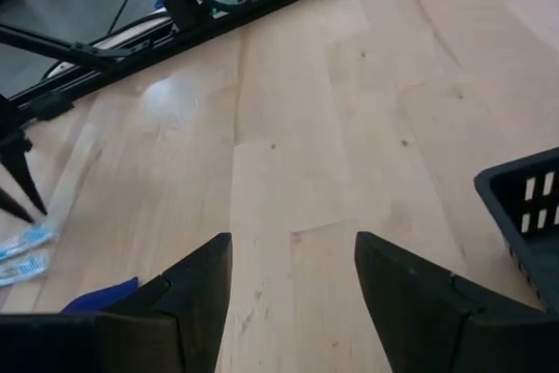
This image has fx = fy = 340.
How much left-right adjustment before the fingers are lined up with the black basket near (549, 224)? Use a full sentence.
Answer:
The left/right gap between the gripper fingers and the black basket near (549, 224) measures 4.9 inches right.
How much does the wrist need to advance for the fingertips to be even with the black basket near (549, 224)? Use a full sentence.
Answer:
Projected onto the approach axis, the distance from the fingertips to the black basket near (549, 224) comes to 1.8 inches.
